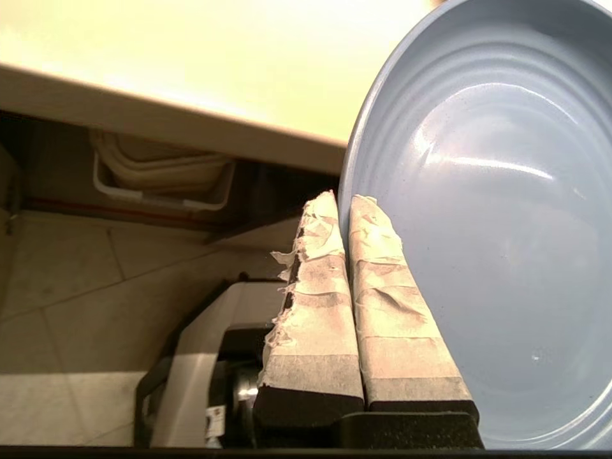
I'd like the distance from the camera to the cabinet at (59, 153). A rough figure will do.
Somewhere near 91 cm.
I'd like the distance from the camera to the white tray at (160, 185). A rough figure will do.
Somewhere near 80 cm.
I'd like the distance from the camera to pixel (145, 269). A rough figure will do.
Somewhere near 103 cm.
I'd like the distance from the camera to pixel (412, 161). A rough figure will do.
Somewhere near 15 cm.
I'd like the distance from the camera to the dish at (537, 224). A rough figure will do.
Somewhere near 17 cm.
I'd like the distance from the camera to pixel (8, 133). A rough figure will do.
Somewhere near 86 cm.
